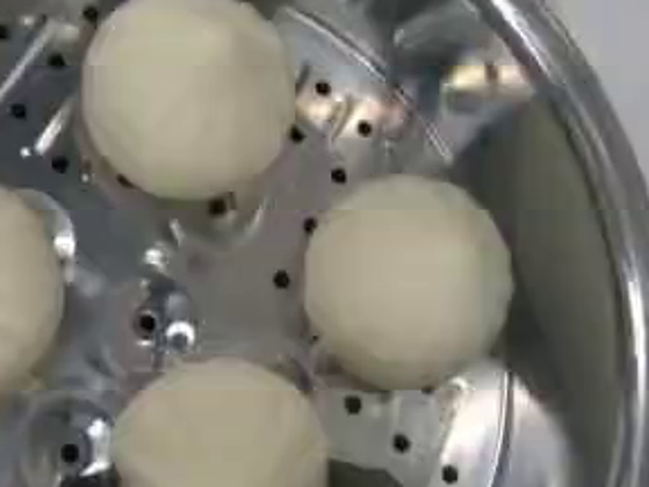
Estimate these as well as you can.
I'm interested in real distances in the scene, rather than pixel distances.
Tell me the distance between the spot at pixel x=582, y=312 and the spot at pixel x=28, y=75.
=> About 20.2 cm.
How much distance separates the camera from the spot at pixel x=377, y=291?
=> About 24.5 cm.
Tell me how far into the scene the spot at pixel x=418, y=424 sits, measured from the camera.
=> About 26.8 cm.
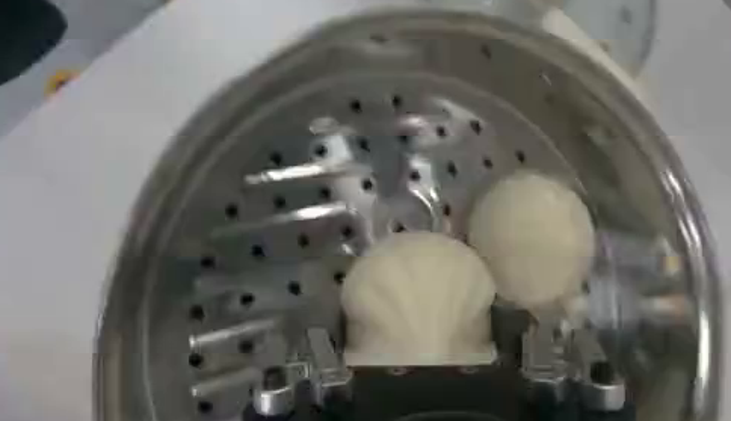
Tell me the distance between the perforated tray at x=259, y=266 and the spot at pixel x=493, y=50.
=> About 16.3 cm.
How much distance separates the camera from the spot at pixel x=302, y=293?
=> About 26.5 cm.
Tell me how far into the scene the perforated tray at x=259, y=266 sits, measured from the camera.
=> About 25.9 cm.
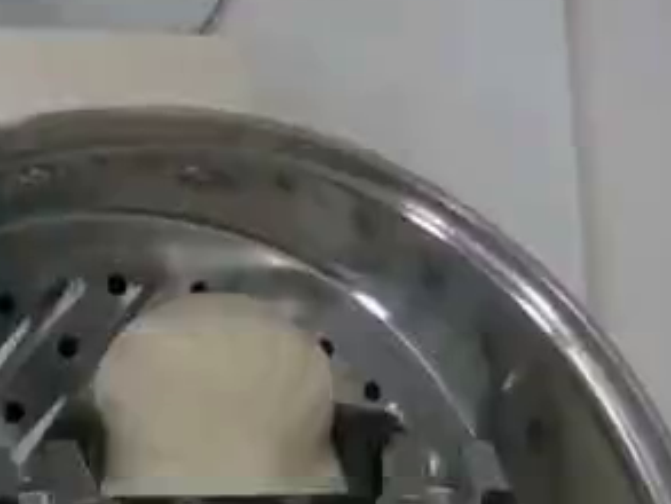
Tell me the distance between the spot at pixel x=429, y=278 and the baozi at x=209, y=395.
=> About 8.1 cm.
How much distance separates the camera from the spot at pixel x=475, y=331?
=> About 23.6 cm.
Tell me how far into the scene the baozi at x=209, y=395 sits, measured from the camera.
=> About 17.5 cm.
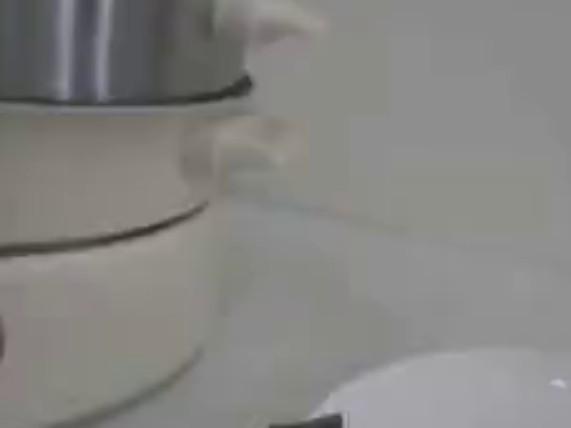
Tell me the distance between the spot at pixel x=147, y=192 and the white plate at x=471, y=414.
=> About 19.2 cm.
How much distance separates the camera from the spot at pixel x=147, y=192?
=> About 37.9 cm.
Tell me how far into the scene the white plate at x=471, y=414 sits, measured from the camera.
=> About 41.7 cm.
